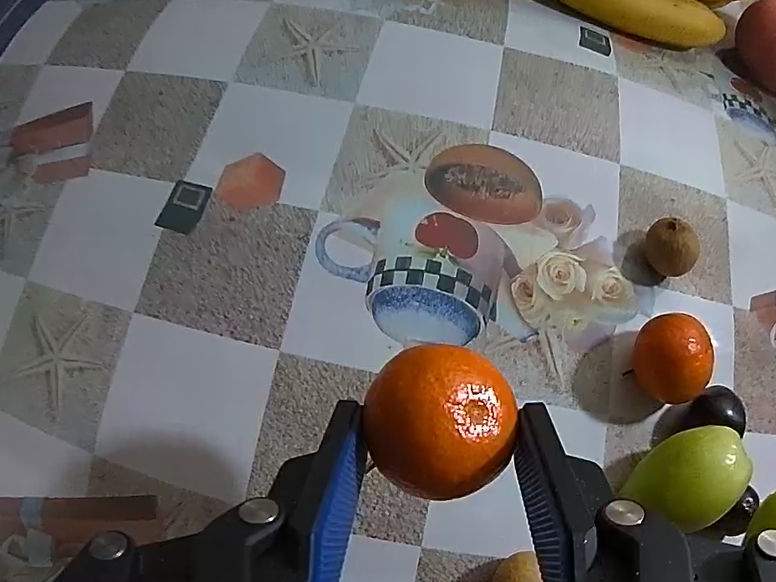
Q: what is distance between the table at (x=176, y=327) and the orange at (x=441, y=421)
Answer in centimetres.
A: 13 cm
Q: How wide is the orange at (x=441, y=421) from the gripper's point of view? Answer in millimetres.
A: 35 mm
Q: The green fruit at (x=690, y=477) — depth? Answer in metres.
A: 0.16 m
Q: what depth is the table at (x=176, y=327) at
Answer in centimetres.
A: 19 cm
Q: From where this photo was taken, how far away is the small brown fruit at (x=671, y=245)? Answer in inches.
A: 8 in
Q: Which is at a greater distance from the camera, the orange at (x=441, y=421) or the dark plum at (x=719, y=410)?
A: the dark plum
